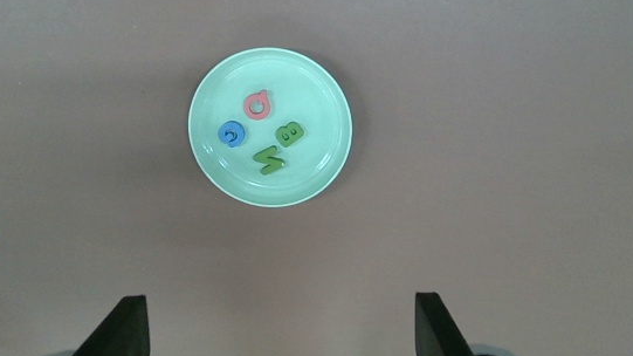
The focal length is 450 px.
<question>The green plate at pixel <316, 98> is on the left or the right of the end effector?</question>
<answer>right</answer>
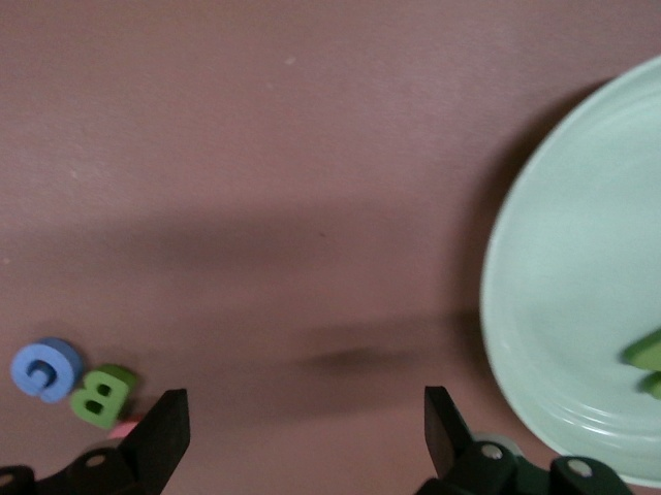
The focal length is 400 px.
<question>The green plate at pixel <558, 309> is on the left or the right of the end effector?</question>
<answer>right</answer>
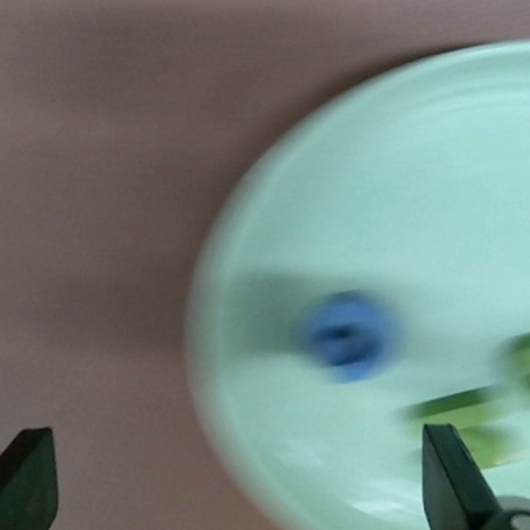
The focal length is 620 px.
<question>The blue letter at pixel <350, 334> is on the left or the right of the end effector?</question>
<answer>right</answer>
